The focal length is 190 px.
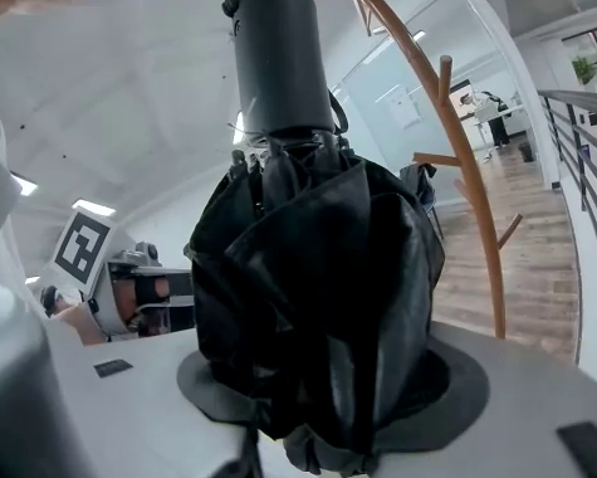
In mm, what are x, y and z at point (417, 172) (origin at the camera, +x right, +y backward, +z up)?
(1169, -1569, 645)

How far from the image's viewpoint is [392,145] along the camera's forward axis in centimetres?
238.3

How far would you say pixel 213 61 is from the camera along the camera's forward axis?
2357mm

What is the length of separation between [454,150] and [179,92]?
4.30 metres

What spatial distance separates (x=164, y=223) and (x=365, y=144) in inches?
195.22

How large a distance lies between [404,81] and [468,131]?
2.29 m

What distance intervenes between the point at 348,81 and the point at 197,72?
2.62m

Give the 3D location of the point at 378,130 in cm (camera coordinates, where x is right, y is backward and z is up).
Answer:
(118.6, -242.3, 165.2)

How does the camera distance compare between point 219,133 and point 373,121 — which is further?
point 219,133

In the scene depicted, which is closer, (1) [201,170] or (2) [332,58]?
(2) [332,58]

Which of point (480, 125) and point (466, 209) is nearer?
point (466, 209)

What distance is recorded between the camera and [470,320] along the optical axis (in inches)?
34.73

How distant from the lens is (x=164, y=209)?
441.2cm

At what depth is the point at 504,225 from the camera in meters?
1.19

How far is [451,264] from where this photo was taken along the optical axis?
4.493ft

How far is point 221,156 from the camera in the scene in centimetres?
452.2

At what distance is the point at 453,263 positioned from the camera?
1372 mm
